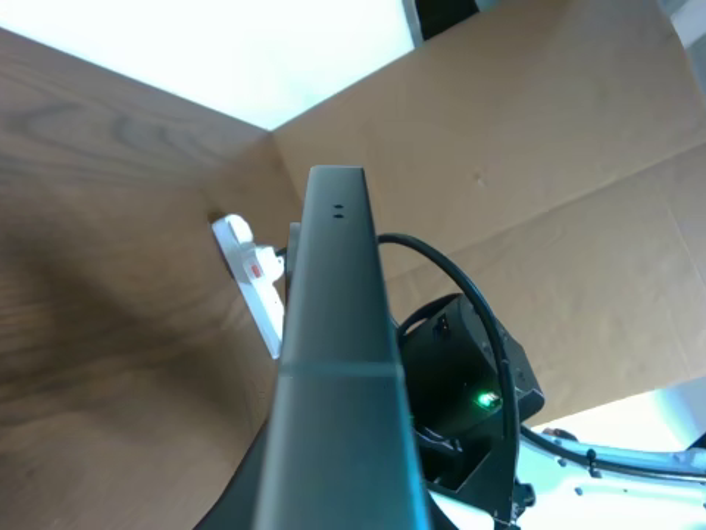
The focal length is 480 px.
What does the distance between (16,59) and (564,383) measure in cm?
101.1

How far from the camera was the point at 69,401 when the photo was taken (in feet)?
1.136

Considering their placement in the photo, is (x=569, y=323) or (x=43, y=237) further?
(x=569, y=323)

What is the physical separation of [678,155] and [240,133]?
81.3cm

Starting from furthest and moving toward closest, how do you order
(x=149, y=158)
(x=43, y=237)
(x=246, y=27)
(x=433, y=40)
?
1. (x=433, y=40)
2. (x=246, y=27)
3. (x=149, y=158)
4. (x=43, y=237)

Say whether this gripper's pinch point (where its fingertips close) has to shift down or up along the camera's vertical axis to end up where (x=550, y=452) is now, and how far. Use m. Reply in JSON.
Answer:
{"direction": "down", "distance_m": 0.087}

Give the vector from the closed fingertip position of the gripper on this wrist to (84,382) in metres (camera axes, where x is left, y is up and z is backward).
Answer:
(0.206, -0.057, -0.269)

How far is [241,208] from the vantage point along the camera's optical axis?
0.782 meters

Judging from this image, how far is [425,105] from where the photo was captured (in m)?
0.989

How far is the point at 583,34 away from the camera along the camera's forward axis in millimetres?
895

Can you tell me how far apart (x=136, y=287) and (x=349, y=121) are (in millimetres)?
698

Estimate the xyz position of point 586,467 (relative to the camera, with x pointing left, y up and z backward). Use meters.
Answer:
(-0.150, -0.130, -0.308)

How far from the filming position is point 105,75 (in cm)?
57.0

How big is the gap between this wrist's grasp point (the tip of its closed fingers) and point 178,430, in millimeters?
395

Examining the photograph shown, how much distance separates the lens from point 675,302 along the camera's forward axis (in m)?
0.906

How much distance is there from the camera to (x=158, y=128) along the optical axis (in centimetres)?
63.5

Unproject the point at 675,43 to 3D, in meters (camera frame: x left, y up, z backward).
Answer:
(-0.573, 0.393, -0.856)

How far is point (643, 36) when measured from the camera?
868 mm

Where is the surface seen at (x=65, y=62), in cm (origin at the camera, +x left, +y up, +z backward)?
(31.5, 22.1, -51.1)

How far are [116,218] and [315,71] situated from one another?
1.789 ft

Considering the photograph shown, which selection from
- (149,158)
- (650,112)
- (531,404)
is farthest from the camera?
(650,112)

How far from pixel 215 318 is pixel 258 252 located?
11.0cm

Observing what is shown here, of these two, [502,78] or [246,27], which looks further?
[502,78]

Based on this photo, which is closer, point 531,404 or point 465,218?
point 531,404

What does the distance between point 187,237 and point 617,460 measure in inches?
19.57

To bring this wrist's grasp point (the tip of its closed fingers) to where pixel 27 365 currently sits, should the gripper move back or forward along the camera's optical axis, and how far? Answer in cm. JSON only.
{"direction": "forward", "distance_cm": 23.1}

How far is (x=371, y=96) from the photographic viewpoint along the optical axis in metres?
1.015
